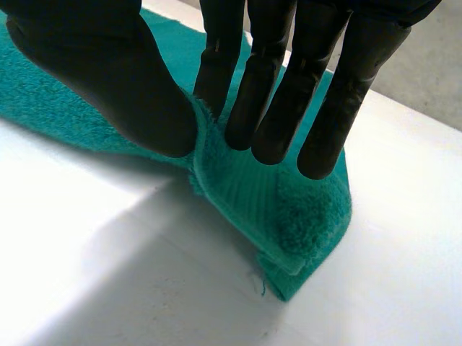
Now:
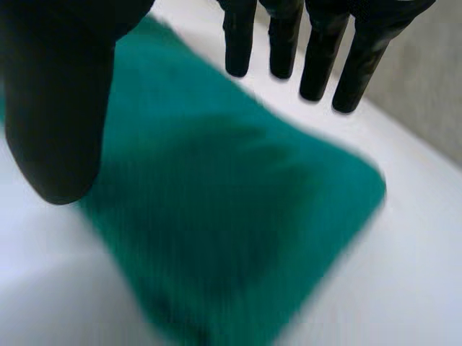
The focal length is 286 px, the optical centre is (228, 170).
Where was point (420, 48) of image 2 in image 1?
out of view
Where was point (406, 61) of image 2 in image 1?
out of view
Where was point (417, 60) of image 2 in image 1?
out of view
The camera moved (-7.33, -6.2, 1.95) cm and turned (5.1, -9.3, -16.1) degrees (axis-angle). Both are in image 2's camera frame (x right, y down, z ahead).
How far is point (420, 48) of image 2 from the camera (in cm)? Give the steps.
In image 1: out of view, so can't triangulate
Depth: about 51.5 cm
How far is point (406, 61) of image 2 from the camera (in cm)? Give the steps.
In image 1: out of view, so can't triangulate
Depth: about 53.4 cm
